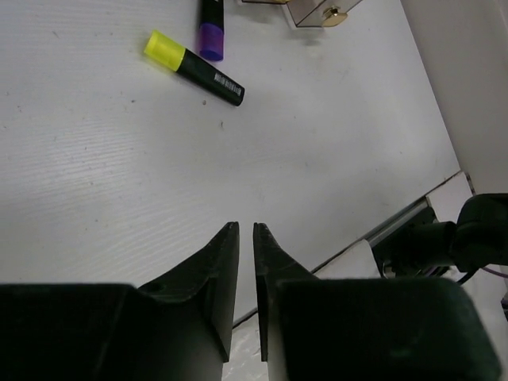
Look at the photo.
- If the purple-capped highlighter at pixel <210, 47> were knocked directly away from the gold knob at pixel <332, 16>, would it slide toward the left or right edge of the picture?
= left
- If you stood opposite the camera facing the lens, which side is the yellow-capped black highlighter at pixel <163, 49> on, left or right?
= right
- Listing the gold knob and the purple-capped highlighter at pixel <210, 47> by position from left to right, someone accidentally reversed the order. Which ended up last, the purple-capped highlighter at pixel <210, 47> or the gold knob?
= the purple-capped highlighter
